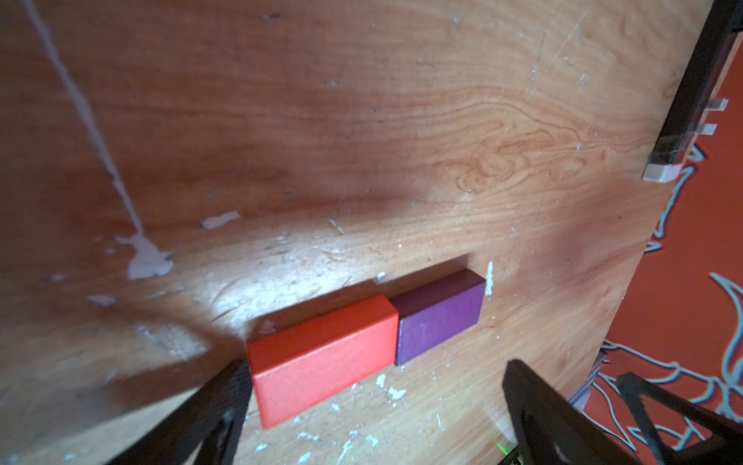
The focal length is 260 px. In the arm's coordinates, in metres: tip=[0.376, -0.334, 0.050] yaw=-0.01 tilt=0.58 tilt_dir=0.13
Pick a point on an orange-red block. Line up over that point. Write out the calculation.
Orange-red block: at (321, 355)
Spot straight below the gripper: (357, 347)
Offset right in the picture ~ -0.015 m
Offset up in the picture ~ 0.004 m
Picture right, in the arm's axes = (cos(yaw), sin(yaw)) = (cos(-0.01), sin(-0.01)) = (1.000, -0.010)
Picture up, in the arm's axes = (-sin(yaw), cos(yaw)) = (0.010, 1.000)
Move = offset right * picture right + offset up * picture up = -0.015 * (1.000, -0.010) + 0.004 * (0.010, 1.000) = (-0.015, 0.004) m
Goal = tip + move = (0.376, -0.334) + (-0.015, 0.004) = (0.361, -0.330) m
Length of the move = sqrt((-0.015)**2 + 0.004**2) = 0.016 m
Lined up already (within 0.02 m)? 0.016 < 0.02, so yes
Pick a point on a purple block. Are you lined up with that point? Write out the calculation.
Purple block: at (439, 309)
Spot straight below the gripper: (357, 347)
Offset right in the picture ~ 0.046 m
Offset up in the picture ~ -0.002 m
Picture right, in the arm's axes = (cos(yaw), sin(yaw)) = (cos(-0.01), sin(-0.01)) = (1.000, -0.010)
Picture up, in the arm's axes = (-sin(yaw), cos(yaw)) = (0.010, 1.000)
Move = offset right * picture right + offset up * picture up = 0.046 * (1.000, -0.010) + (-0.002) * (0.010, 1.000) = (0.046, -0.002) m
Goal = tip + move = (0.376, -0.334) + (0.046, -0.002) = (0.422, -0.336) m
Length of the move = sqrt(0.046**2 + (-0.002)**2) = 0.046 m
Lined up (within 0.02 m)? 0.046 >= 0.02, so no
